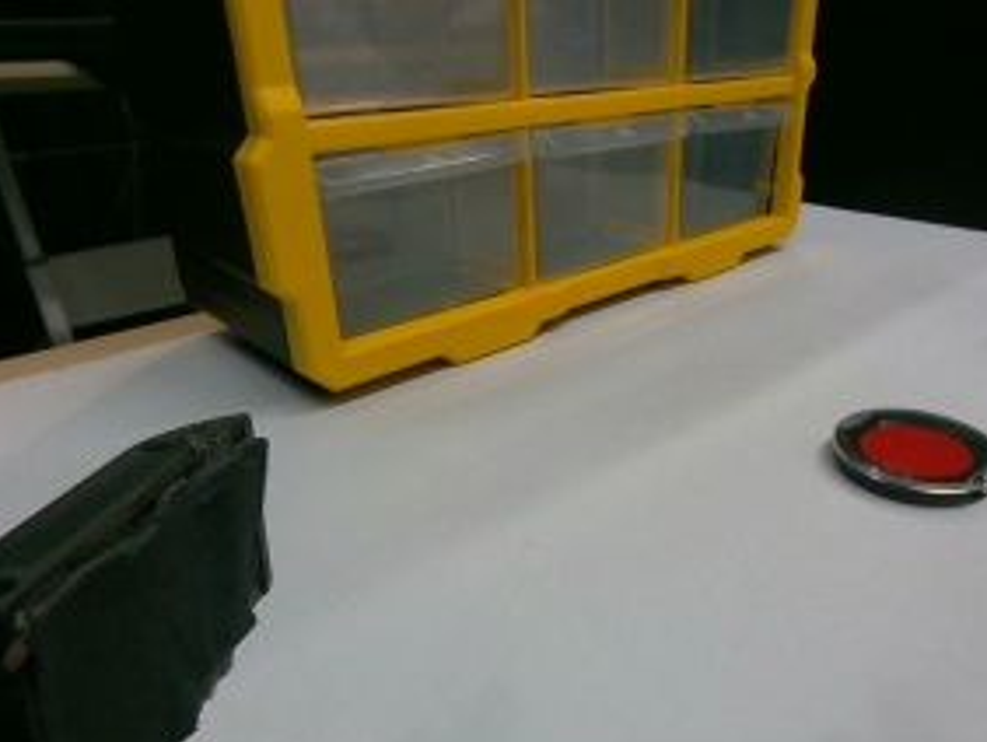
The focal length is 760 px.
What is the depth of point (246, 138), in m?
0.296
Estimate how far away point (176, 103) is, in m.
0.343
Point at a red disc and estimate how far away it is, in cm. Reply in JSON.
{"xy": [918, 453], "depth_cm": 28.5}
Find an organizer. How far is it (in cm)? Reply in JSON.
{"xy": [509, 159], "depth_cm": 36.9}
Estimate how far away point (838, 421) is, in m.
0.325
